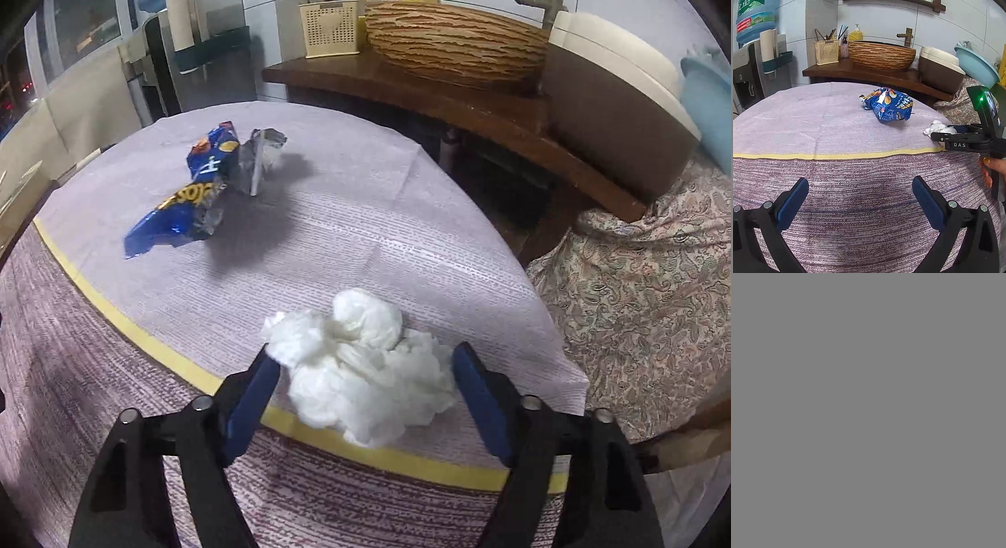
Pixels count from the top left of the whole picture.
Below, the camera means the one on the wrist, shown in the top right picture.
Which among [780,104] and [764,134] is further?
[780,104]

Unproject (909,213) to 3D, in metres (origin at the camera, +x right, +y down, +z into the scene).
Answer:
(0.057, 0.105, 0.150)

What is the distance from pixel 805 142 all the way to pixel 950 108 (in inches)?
24.88

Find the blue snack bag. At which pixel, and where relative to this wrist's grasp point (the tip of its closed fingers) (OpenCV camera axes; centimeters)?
(889,105), offset (5.0, -10.2, 12.5)

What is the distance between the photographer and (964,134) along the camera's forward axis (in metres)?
0.17

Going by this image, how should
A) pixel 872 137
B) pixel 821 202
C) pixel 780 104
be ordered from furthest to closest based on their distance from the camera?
pixel 780 104
pixel 872 137
pixel 821 202

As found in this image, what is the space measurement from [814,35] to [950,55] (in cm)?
72.0

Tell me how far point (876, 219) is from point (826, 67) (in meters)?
0.72

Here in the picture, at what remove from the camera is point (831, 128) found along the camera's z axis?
24.6cm

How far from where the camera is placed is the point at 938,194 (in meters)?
0.08

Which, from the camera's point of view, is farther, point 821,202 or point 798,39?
point 798,39

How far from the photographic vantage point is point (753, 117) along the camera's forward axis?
24.2 centimetres

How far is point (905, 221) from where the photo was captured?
0.464ft

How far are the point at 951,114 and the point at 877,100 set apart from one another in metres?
0.50

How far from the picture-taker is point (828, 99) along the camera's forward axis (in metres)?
0.32

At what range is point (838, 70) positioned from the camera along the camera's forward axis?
1.833 ft

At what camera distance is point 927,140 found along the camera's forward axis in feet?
0.84

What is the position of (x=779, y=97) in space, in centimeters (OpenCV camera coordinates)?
(-27.6, -12.3, 31.6)
